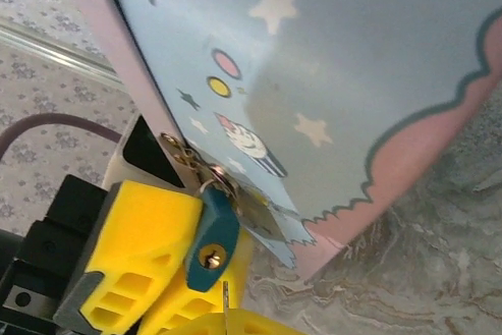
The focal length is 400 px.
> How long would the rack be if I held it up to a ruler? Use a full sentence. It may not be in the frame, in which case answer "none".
none
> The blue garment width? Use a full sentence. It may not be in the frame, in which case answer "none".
none
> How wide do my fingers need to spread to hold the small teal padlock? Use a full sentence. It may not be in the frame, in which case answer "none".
Width-wise, the small teal padlock comes in at 1.2 cm.
